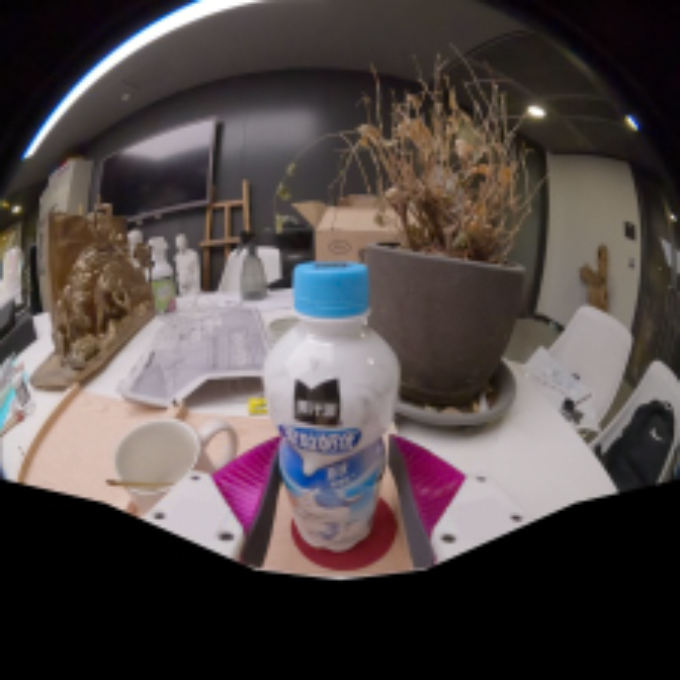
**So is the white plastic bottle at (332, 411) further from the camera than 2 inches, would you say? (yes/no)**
Yes

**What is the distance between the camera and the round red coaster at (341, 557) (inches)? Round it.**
6 inches

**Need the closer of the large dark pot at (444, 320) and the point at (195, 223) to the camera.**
The large dark pot at (444, 320)

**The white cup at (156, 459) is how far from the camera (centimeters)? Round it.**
18 centimeters

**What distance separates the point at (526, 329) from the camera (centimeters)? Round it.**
283 centimeters

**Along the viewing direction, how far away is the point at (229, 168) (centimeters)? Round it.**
182 centimeters

